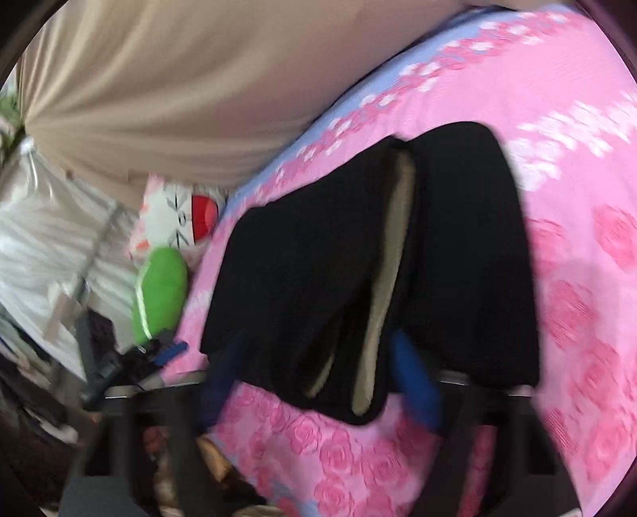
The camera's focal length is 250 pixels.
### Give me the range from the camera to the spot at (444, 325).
11.1 centimeters

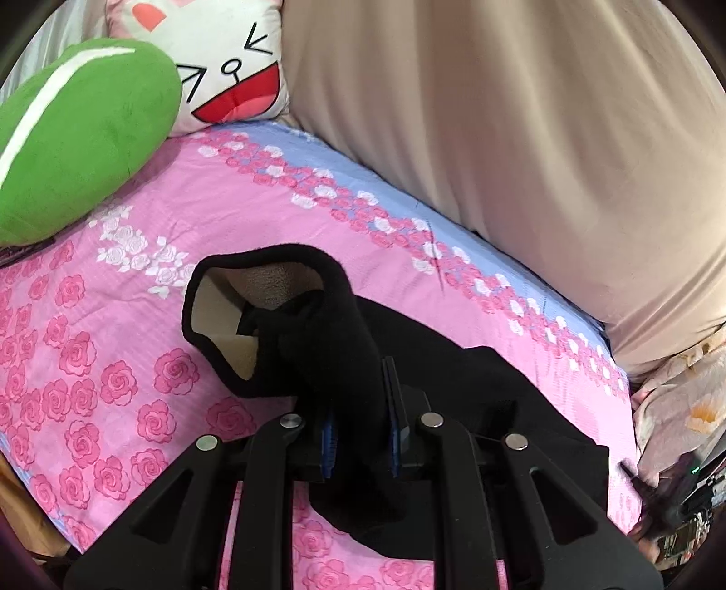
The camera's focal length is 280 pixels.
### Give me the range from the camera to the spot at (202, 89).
30.5 centimeters

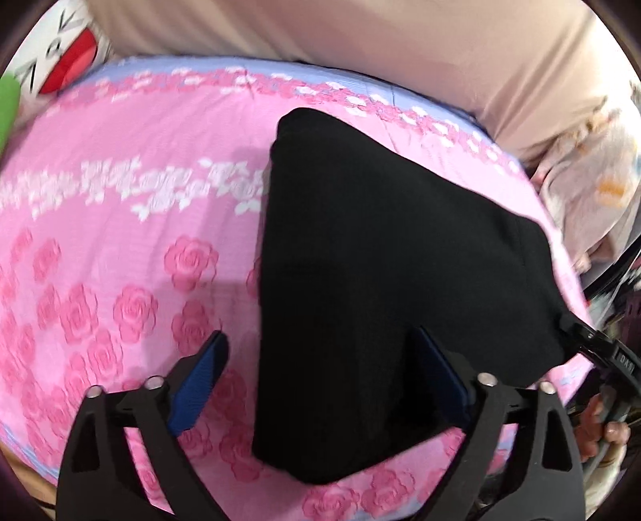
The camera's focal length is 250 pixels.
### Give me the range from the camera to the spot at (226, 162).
19.4 centimeters

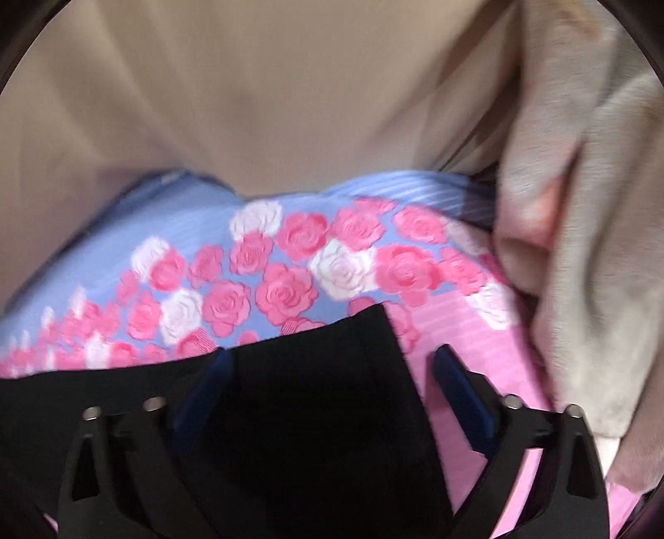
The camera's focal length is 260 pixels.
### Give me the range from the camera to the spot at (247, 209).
13.7 centimeters

